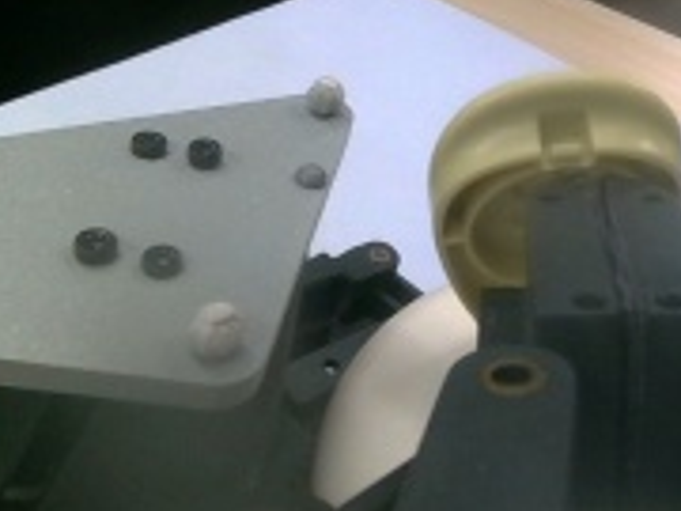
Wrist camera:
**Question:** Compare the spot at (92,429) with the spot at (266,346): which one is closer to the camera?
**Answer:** the spot at (266,346)

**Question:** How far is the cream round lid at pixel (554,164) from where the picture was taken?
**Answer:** 0.098 metres

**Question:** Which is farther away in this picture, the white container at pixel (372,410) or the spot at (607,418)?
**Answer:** the white container at pixel (372,410)

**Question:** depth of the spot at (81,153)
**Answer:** 0.110 metres

